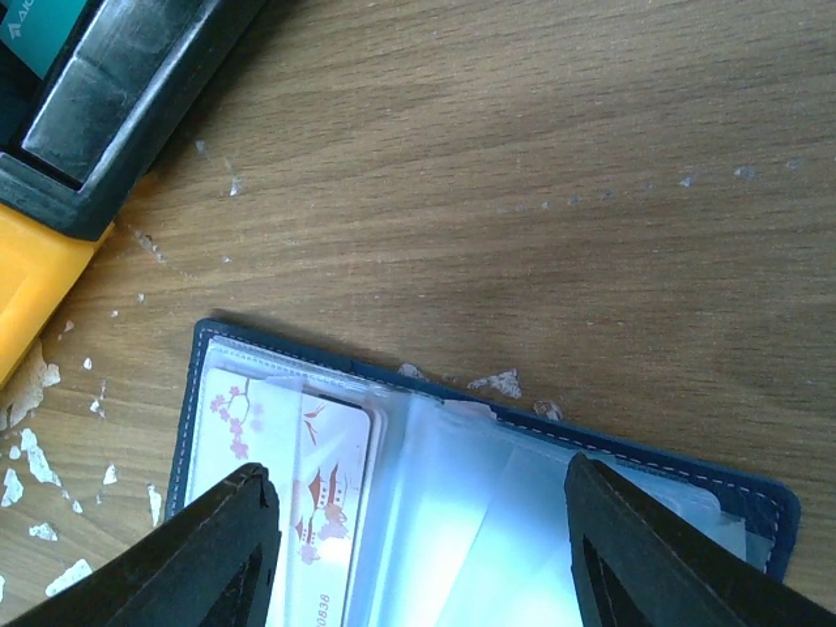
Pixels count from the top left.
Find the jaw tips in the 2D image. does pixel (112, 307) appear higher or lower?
higher
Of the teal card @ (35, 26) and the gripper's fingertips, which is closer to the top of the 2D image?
the teal card @ (35, 26)
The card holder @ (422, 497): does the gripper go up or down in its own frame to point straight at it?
down
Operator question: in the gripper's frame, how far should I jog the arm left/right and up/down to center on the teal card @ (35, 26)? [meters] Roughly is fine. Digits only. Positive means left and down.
[0.12, -0.08]
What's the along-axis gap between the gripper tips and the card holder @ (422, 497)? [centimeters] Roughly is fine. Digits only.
2
